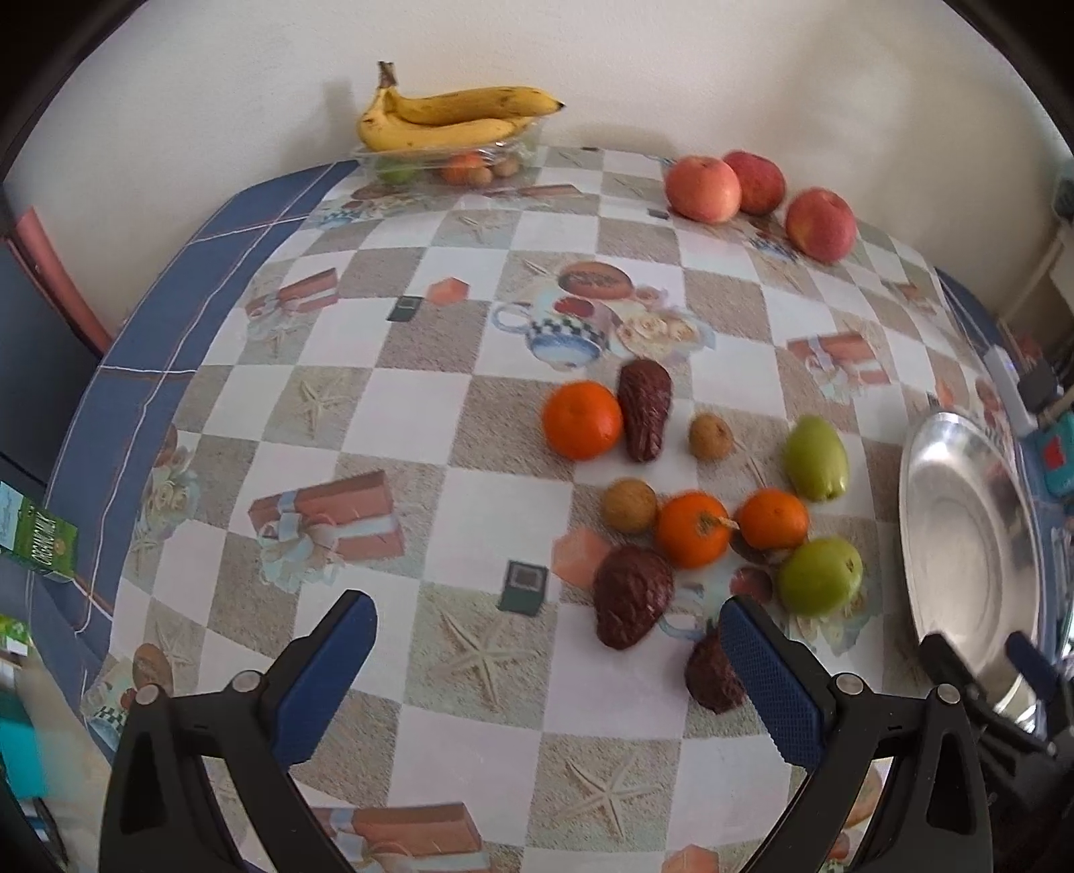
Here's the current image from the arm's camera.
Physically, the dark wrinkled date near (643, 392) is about 5 centimetres in length.
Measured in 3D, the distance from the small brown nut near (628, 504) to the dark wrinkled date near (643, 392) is 6 centimetres.
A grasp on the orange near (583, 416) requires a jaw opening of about 4 centimetres.
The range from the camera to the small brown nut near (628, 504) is 19 centimetres.
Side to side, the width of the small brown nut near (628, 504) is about 3 centimetres.
